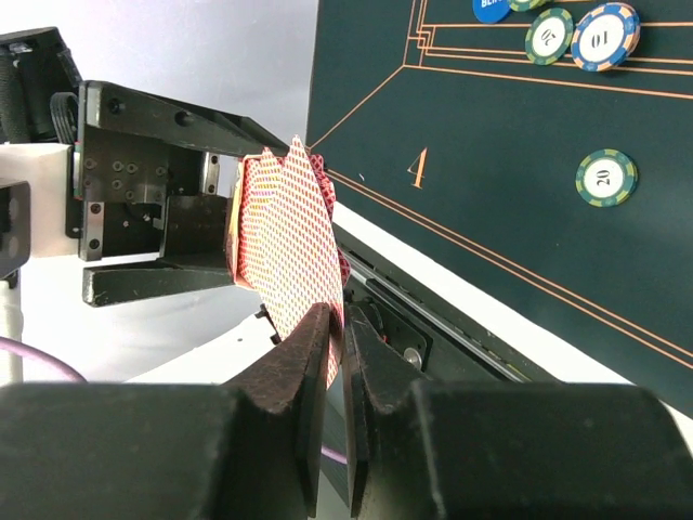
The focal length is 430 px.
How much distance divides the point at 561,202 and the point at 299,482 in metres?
0.33

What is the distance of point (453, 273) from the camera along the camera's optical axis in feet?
1.46

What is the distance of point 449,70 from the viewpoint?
0.41m

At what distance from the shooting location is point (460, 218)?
0.43 meters

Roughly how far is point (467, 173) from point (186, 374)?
1.136ft

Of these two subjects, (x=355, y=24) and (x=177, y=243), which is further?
(x=355, y=24)

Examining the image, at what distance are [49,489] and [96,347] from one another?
0.78m

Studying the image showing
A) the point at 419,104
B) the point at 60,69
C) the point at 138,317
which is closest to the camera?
the point at 60,69

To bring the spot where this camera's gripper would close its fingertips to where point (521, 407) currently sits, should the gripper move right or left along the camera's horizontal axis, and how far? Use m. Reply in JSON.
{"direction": "right", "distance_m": 0.017}

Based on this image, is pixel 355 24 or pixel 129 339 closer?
pixel 355 24

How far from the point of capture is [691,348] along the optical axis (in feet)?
0.89

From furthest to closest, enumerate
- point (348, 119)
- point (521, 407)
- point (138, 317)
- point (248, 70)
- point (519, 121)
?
point (138, 317), point (248, 70), point (348, 119), point (519, 121), point (521, 407)

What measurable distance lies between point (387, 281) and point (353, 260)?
0.240 feet

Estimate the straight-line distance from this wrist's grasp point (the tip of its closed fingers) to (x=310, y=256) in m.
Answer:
0.02

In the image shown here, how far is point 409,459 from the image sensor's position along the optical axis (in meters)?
0.04

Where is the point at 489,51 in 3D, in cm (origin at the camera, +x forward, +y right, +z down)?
(37.4, 12.9, -18.3)

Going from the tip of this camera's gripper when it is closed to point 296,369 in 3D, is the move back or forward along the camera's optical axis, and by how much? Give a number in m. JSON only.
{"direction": "back", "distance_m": 0.063}

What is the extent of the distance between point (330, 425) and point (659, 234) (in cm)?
51.5

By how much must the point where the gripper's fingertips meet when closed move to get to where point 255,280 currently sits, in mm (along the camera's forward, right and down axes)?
(55, -40, -8)

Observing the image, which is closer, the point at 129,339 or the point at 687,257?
the point at 687,257

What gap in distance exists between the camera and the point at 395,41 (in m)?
0.47

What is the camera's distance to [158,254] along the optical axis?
0.27 m

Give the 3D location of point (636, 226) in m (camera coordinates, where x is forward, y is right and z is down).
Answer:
(0.291, 0.201, -0.022)

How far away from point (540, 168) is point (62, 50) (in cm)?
35.0

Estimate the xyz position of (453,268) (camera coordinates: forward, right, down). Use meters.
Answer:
(0.443, 0.113, 0.010)

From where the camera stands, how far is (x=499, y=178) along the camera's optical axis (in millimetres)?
381

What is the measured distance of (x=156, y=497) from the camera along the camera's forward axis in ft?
0.09
